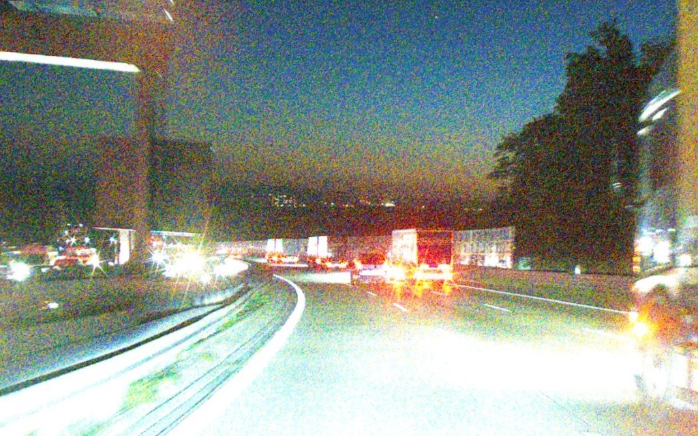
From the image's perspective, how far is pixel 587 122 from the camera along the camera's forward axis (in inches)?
2985

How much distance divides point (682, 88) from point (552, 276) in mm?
56840

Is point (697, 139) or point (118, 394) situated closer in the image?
point (697, 139)

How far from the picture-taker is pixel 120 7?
21.2m

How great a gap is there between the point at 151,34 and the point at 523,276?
55172mm

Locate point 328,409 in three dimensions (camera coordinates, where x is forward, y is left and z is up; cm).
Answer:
(1223, 23, -204)

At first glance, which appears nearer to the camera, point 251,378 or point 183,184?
point 251,378

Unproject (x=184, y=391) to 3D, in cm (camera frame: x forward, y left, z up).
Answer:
(1419, 212, -213)

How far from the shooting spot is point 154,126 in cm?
2165

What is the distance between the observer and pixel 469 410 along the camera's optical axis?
11990 mm

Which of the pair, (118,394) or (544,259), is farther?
(544,259)

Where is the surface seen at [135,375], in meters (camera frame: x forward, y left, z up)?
(11.45, 2.21, -1.57)

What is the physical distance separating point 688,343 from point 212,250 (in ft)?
89.0

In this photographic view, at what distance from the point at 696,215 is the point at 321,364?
9093mm

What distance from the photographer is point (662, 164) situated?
34.8 ft

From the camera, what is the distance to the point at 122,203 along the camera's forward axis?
22749mm

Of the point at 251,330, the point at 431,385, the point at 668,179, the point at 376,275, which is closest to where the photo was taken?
the point at 668,179

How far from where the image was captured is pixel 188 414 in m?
11.8

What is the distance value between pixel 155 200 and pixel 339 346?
15.4 feet

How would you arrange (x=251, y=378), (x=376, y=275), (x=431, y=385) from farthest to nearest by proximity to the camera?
1. (x=376, y=275)
2. (x=251, y=378)
3. (x=431, y=385)

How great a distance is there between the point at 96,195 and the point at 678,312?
14985mm

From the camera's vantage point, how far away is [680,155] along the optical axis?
1054cm

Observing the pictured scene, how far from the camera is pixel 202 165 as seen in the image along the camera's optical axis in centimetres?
2273
